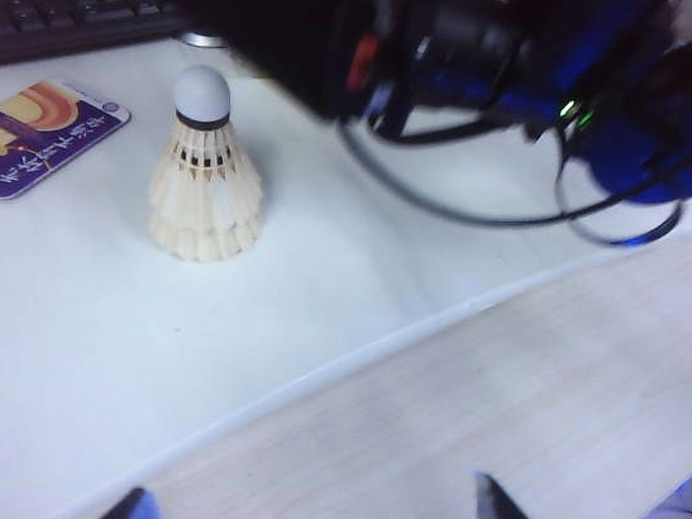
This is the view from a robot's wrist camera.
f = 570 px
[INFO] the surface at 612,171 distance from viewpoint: 11.3in.
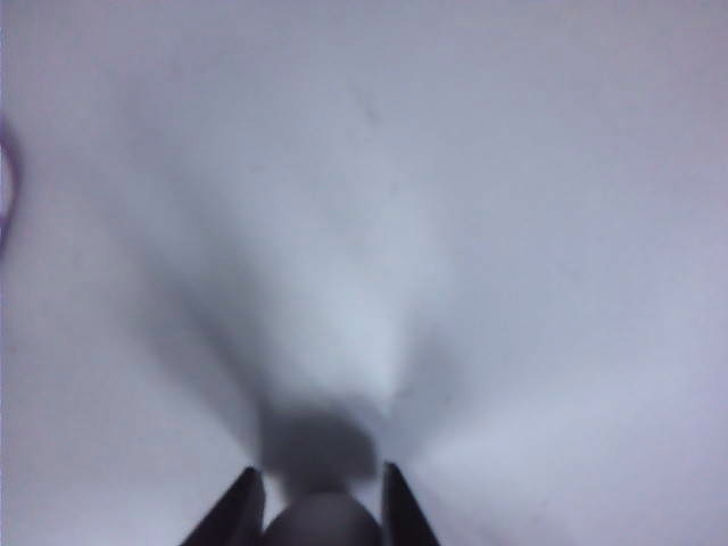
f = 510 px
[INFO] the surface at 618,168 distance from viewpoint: 3.6in.
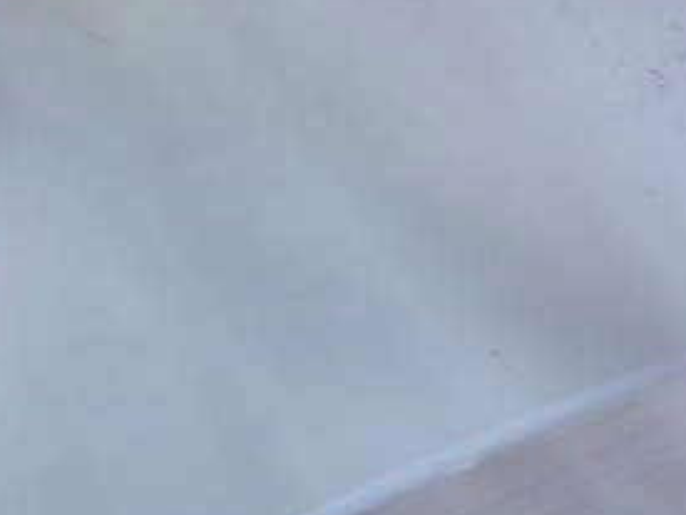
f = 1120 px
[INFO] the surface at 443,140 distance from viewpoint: 16.2in.
